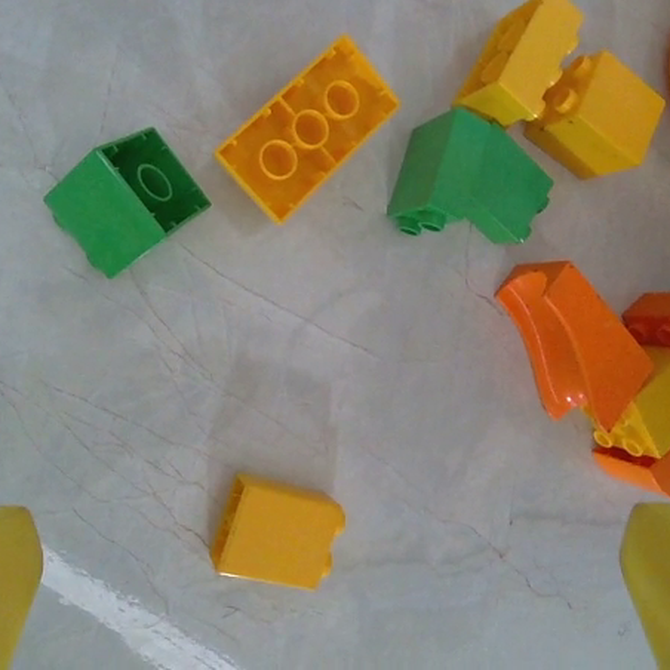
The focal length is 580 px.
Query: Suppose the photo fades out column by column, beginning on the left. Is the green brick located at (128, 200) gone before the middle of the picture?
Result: yes
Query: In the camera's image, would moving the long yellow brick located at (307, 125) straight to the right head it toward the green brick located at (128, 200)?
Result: no
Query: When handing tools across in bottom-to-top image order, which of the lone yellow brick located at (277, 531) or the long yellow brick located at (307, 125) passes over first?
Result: the lone yellow brick
